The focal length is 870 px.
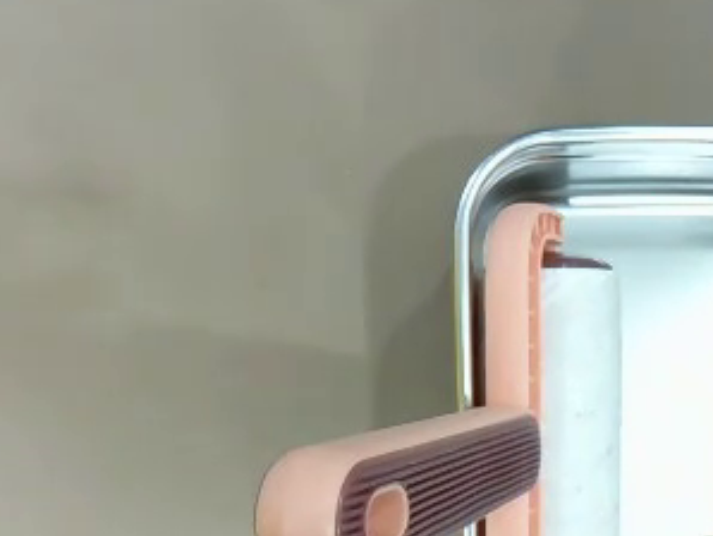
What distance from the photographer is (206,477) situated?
0.946 feet

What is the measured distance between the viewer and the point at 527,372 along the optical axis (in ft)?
0.741

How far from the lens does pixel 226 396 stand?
290 mm

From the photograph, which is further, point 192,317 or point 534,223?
point 192,317

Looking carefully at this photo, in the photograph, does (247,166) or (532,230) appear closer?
(532,230)

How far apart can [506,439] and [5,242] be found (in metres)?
0.198

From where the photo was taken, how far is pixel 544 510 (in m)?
0.231

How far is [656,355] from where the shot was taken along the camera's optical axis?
0.922 feet

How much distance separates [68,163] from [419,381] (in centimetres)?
14.6

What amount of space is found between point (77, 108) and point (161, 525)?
0.150m

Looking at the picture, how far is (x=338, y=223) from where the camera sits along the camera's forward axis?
0.292m

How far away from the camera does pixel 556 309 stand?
9.39 inches

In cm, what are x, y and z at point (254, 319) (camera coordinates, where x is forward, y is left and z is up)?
(29.1, 3.4, -1.7)

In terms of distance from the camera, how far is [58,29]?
0.999 feet

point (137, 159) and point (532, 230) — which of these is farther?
point (137, 159)

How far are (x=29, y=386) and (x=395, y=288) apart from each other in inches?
5.31

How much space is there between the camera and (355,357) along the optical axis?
288 millimetres

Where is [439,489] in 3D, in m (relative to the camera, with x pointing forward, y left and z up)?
(0.164, -0.016, -0.043)

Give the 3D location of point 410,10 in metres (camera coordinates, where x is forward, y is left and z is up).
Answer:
(0.296, -0.018, 0.090)

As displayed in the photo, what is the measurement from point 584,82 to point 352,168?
0.086m

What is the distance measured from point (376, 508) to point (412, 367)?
0.145 meters
